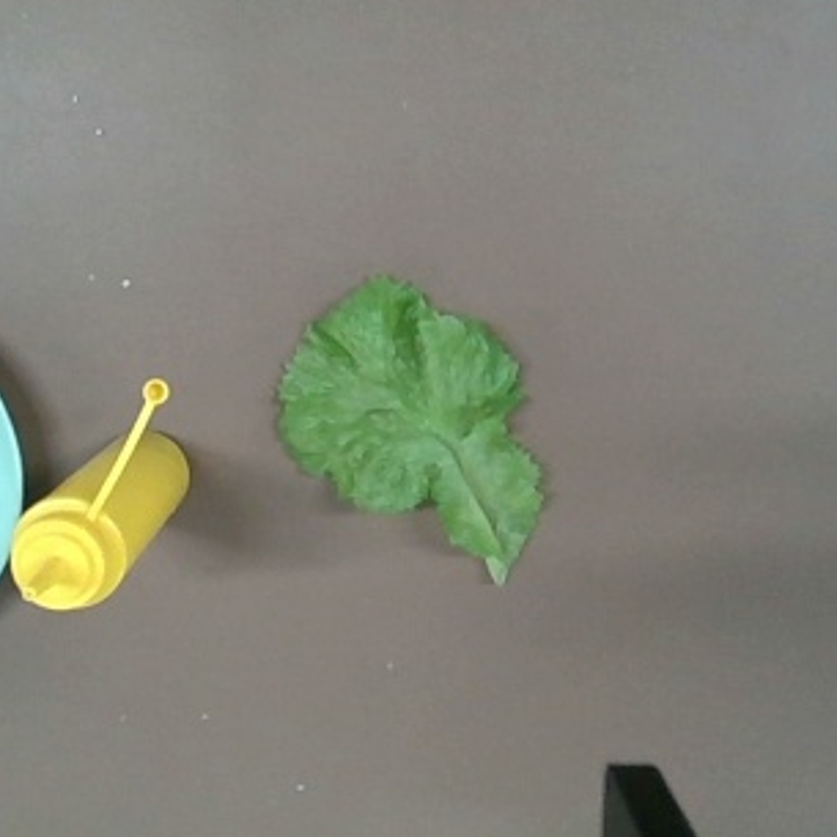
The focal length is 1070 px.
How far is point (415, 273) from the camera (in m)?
0.544
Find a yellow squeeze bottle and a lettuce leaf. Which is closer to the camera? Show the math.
Yellow squeeze bottle: pixel (86, 533), depth ≈ 41.3 cm
Lettuce leaf: pixel (399, 391), depth ≈ 54.3 cm
Depths: 41.3 < 54.3
Closer: yellow squeeze bottle
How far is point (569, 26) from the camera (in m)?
0.521
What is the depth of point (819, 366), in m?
0.547
